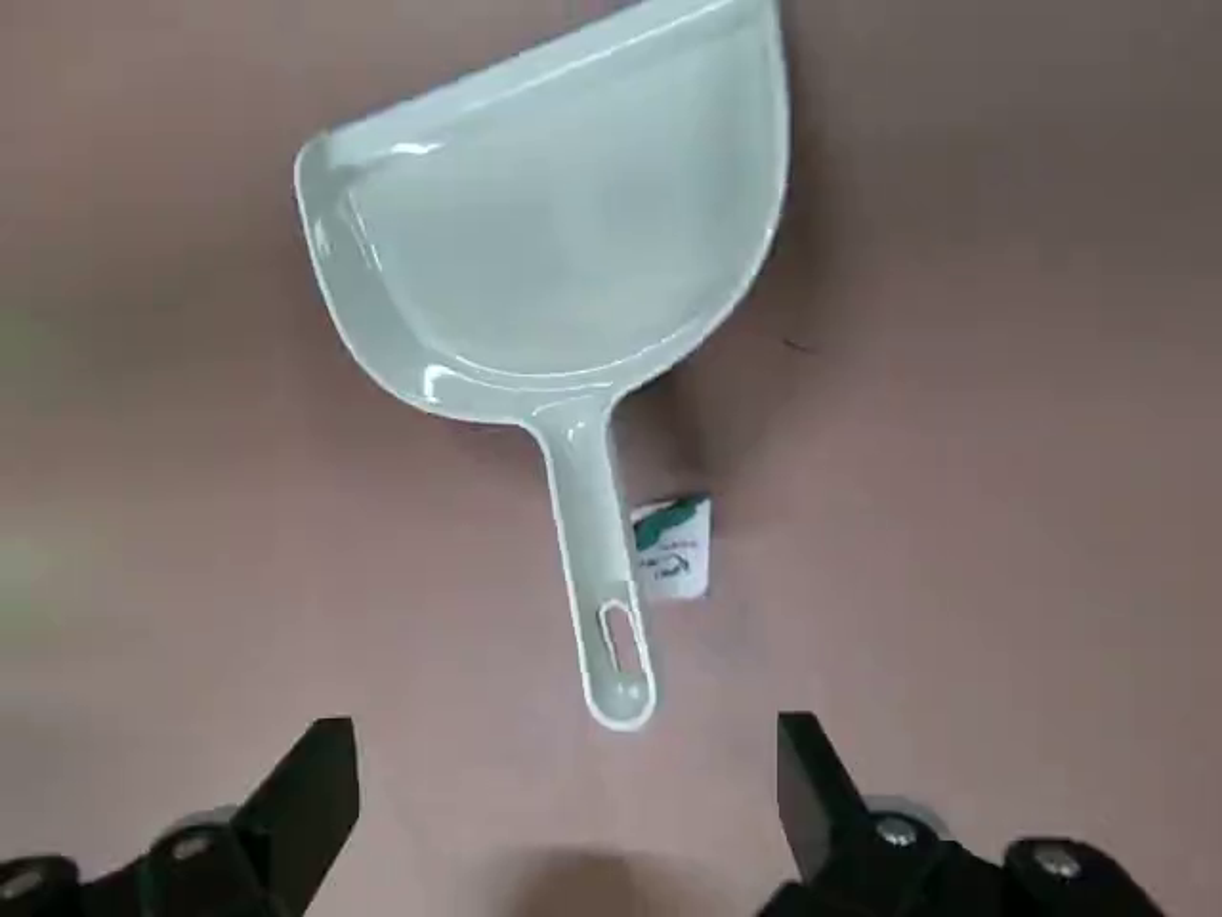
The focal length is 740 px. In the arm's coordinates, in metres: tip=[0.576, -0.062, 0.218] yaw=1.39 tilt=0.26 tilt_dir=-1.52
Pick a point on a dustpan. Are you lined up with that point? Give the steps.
Dustpan: at (531, 234)
Going straight down, the gripper lands at: (705, 500)
Error right in the image: about -0.085 m
Error up in the image: about 0.128 m
Image right, in the arm's axes = (cos(yaw), sin(yaw)) = (cos(1.39), sin(1.39)) = (0.180, 0.984)
Image up, in the arm's axes = (-sin(yaw), cos(yaw)) = (-0.984, 0.180)
Move = error right * image right + error up * image up = -0.085 * (0.180, 0.984) + 0.128 * (-0.984, 0.180) = (-0.141, -0.061) m
Goal = tip + move = (0.576, -0.062) + (-0.141, -0.061) = (0.435, -0.123) m
Distance to move = sqrt((-0.141)^2 + (-0.061)^2) = 0.154 m
Lined up (within 0.02 m)? 0.154 >= 0.02, so no
